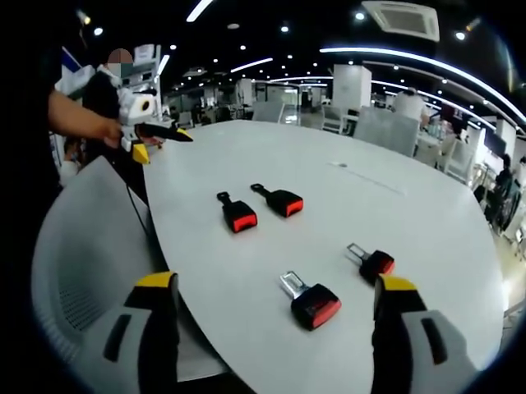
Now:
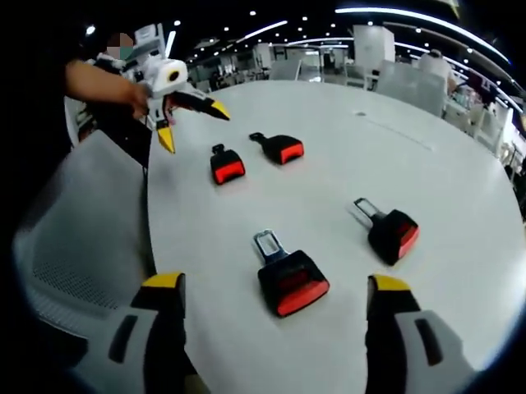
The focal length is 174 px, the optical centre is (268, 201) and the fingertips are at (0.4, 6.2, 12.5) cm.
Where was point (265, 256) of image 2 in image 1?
[290, 290]
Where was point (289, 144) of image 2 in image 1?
[292, 200]
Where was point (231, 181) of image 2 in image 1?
[245, 230]
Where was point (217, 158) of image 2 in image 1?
[229, 208]
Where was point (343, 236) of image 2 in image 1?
[342, 272]
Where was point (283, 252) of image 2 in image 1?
[305, 285]
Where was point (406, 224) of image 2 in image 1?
[385, 259]
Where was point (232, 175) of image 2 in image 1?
[246, 225]
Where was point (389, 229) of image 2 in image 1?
[373, 264]
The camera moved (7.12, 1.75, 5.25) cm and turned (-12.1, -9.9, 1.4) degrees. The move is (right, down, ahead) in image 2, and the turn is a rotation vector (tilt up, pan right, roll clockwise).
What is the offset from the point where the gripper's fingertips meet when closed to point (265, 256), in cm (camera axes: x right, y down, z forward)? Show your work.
Match in image 1: (290, 290)
Lens distortion: small
Corrected for the turn = (290, 290) rotated by (12.1, 9.9, -1.4) degrees = (320, 249)
Disparity in x = 320 − 265 = 55 px
Pixels from centre = 320 − 268 = 52 px
Depth = (focal length × move right − pixels from centre × move ahead) ÷ disparity = (174 × 7.12 − 52 × 5.25) ÷ 55 = (1238.88 − 273) ÷ 55 = 965.88 ÷ 55 = 17.6 cm
Right of the camera ≈ -0.4 cm
Down from the camera ≈ 5.8 cm
Offset = (right, down, depth) − fingertips = (-0.4, 5.8, 17.6) − (0.4, 6.2, 12.5) = (-0.8, -0.4, 5.1) cm
Between the fingers? no
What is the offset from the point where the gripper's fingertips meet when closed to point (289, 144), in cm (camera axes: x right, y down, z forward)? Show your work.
Match in image 1: (292, 200)
Lens distortion: small
Corrected for the turn = (292, 200) rotated by (12.1, 9.9, -1.4) degrees = (324, 161)
Disparity in x = 324 − 289 = 35 px
Pixels from centre = 324 − 268 = 56 px
Depth = (focal length × move right − pixels from centre × move ahead) ÷ disparity = (174 × 7.12 − 56 × 5.25) ÷ 35 = (1238.88 − 294) ÷ 35 = 944.88 ÷ 35 = 27.0 cm
Right of the camera ≈ 3.4 cm
Down from the camera ≈ -9.2 cm
Offset = (right, down, depth) − fingertips = (3.4, -9.2, 27.0) − (0.4, 6.2, 12.5) = (3.0, -15.4, 14.5) cm
Between the fingers? no
